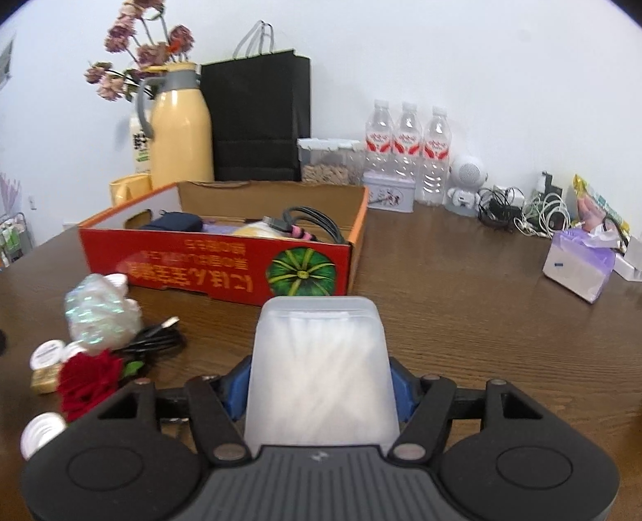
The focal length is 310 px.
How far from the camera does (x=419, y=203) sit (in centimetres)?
64.9

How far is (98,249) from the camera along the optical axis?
11.33 inches

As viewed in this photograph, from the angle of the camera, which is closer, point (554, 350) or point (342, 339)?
point (342, 339)

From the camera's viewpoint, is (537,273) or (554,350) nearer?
(554,350)

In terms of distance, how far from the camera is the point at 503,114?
546 mm

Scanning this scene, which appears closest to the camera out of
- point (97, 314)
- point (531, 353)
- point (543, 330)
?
point (97, 314)

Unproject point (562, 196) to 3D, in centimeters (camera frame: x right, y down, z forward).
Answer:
(57.2, -17.0, 55.3)

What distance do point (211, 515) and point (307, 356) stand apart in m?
0.080

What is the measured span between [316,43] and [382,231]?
19.47 inches

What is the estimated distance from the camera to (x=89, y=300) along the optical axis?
18.3 cm

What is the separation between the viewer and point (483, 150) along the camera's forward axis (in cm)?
59.7

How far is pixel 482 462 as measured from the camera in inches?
1.75

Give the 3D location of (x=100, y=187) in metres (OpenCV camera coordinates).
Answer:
(-0.836, -0.304, 0.925)

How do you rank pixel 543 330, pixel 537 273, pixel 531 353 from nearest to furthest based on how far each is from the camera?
pixel 531 353 < pixel 543 330 < pixel 537 273

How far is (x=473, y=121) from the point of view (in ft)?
1.890

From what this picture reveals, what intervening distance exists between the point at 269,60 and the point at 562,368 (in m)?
0.691

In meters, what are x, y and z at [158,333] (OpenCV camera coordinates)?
(-0.127, 0.054, 0.210)

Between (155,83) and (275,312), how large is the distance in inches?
22.92

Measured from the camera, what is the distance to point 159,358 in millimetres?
208

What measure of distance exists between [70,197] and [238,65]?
1.027m

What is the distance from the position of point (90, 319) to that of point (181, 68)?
21.05 inches

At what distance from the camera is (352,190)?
0.435 metres

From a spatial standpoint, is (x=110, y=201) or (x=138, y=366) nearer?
(x=138, y=366)
